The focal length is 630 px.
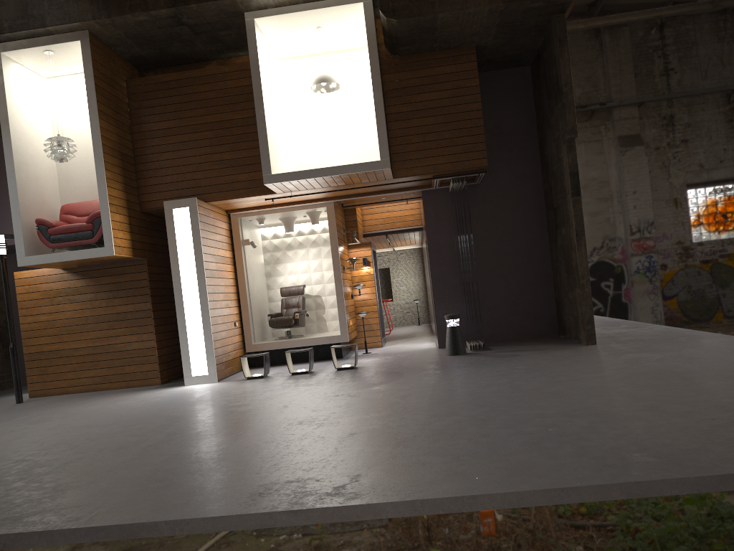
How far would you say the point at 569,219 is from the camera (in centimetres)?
1016

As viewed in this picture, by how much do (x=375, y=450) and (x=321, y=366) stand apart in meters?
6.49

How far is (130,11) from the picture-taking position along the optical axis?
9.55 metres

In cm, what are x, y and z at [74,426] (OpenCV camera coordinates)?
(-346, 141, 753)

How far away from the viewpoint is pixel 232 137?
1091 centimetres

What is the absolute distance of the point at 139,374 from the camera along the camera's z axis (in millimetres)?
11168

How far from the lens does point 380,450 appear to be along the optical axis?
4.75 metres

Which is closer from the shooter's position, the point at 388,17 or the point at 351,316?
the point at 388,17

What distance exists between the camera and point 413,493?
3642 mm

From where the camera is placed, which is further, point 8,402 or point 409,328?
point 409,328

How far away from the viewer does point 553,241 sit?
37.9 ft

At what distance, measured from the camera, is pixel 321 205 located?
12082mm

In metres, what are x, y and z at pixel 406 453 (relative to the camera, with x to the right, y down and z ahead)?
(0.28, 1.05, 4.58)

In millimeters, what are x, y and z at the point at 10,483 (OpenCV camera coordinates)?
(-2815, 1388, 5012)

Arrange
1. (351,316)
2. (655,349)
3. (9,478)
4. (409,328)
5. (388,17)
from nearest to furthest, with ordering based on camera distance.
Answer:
(9,478), (655,349), (388,17), (351,316), (409,328)

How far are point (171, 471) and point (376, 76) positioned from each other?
707 centimetres

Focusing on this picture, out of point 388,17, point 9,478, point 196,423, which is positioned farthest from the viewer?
point 388,17

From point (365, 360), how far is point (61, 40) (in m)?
7.15

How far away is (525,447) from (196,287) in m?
7.43

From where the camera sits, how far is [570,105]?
9.67 meters

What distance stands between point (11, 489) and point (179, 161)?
7.34m

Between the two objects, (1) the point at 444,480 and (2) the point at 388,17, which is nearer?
(1) the point at 444,480

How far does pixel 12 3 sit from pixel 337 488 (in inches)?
381
